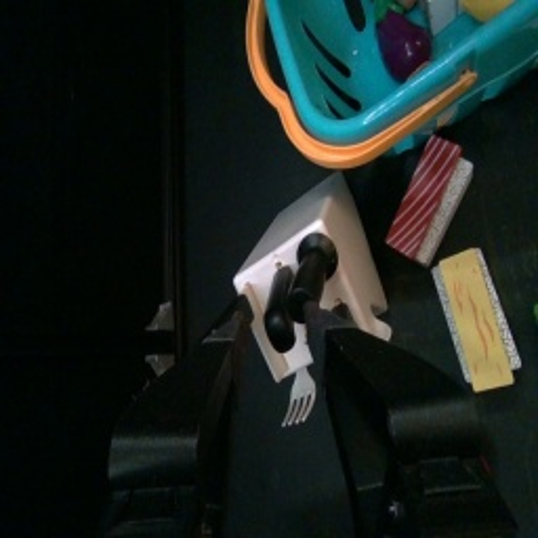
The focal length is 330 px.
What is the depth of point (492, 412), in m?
0.25
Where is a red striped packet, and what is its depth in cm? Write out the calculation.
Location: (438, 194)
Endpoints: (408, 190), (454, 210)
Size in the image = sqrt((454 - 408)**2 + (210 - 190)**2) = 50 px
Physical size ~ 3.9 cm
Depth = focal length * physical size / size in the image = 330 * 3.9 / 50 = 25.7 cm
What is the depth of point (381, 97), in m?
0.31
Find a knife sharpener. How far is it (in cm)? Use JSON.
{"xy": [312, 284], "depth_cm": 16.2}
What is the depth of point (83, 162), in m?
0.35
